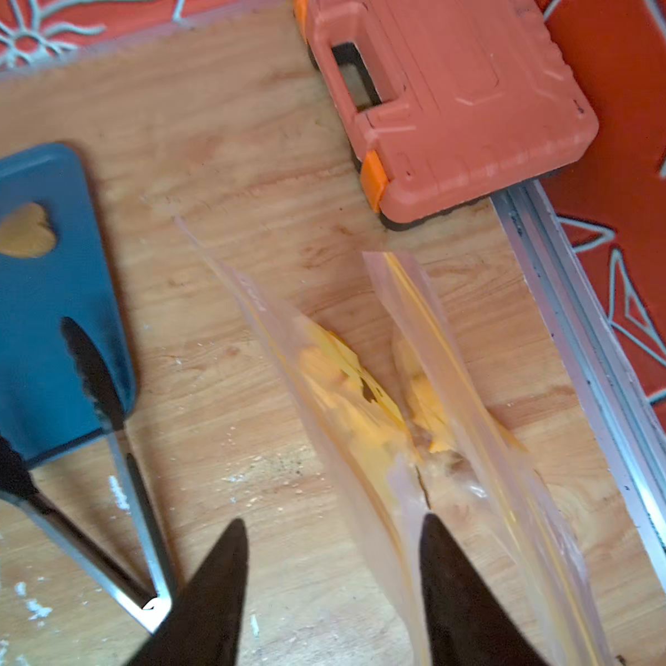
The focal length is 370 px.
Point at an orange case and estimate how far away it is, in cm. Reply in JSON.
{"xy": [449, 98], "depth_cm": 31.5}
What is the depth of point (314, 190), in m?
0.358
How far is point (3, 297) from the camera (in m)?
0.333
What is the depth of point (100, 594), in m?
0.282
